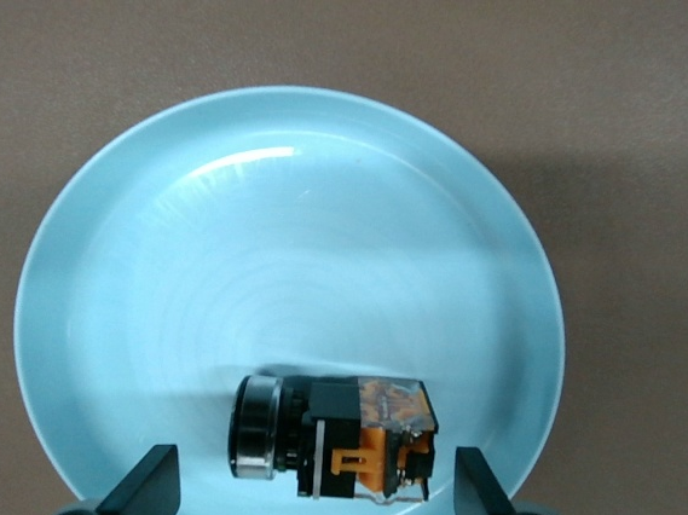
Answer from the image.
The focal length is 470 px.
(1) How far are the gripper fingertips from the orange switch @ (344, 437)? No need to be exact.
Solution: I estimate 1 inch.
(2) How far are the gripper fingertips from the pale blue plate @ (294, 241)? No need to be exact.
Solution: I estimate 3 inches.
